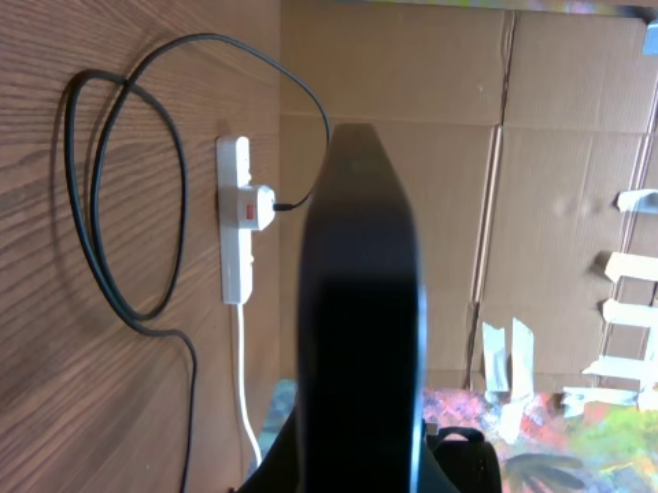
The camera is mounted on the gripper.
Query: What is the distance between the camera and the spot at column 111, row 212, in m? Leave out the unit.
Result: 0.305
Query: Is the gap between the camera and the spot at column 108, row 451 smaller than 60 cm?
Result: Yes
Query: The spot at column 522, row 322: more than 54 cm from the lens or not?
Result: Yes
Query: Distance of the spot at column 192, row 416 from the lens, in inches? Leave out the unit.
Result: 18.5
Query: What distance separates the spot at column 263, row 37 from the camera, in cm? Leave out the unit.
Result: 72.8
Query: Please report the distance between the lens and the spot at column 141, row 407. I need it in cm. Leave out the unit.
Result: 35.9
